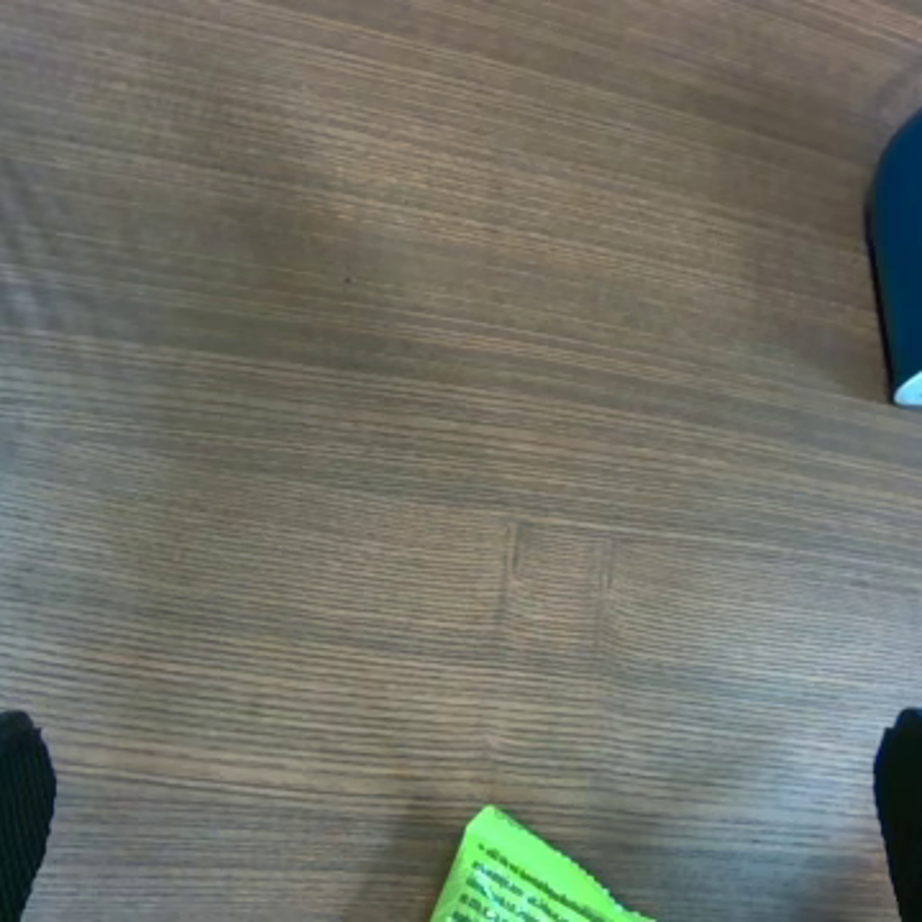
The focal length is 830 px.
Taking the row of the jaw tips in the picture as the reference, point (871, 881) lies below it.
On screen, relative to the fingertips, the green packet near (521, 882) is lower.
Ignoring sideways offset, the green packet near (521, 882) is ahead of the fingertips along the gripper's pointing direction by 10 cm.
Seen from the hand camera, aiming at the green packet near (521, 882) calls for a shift down.
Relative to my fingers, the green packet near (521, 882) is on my right.
